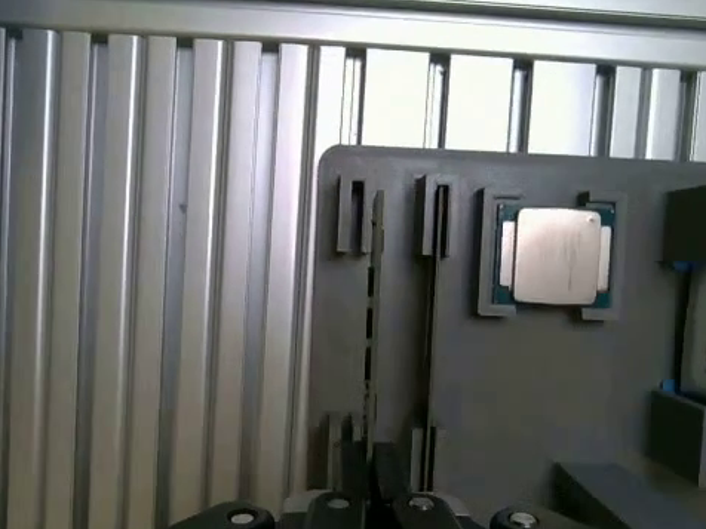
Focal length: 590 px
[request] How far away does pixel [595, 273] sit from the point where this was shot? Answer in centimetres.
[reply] Pixel [595, 273] sits about 26.4 cm away.
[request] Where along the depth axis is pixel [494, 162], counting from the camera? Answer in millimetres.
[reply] 275 mm or so.
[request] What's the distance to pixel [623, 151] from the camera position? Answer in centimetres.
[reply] I'd say 28.6 cm.
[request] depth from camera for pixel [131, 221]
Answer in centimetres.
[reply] Roughly 27.2 cm.
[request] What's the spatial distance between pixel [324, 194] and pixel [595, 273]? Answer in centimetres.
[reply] Around 12.6 cm.
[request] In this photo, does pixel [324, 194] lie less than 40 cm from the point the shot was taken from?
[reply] Yes
